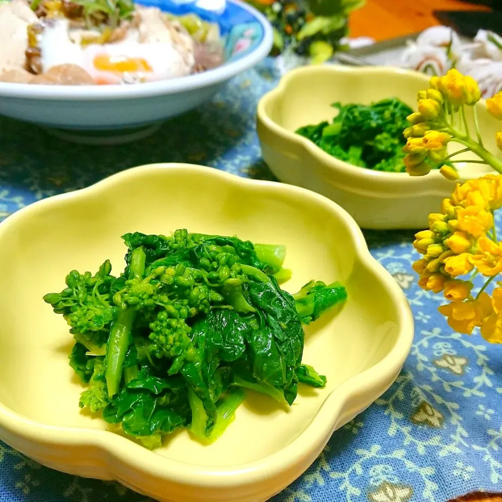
Measure how much further back the flower-shaped bowl rim at x=342, y=166 is relative to the surface at x=287, y=315.
A: 2.8 cm
B: 4.9 cm
C: 1.6 cm
B
what is distance of the surface at x=57, y=51 to the camera
A: 149.2 cm
B: 57.4 cm
C: 92.5 cm
D: 35.6 cm
D
Depth to the surface at x=310, y=301, please.
A: 27.0 cm
B: 44.1 cm
A
Not the pixel distance, the real one: how far is the flower-shaped bowl rim at x=342, y=166 from the surface at x=287, y=315?
A: 24.8 cm
B: 14.0 cm
C: 43.8 cm
D: 8.0 cm
D
is the surface at x=356, y=128 further away than 20 cm from cam
A: No
B: Yes
B
How much distance lies between the surface at x=310, y=301 and the surface at x=57, y=51, point to point?
A: 27.5 cm
B: 18.2 cm
B
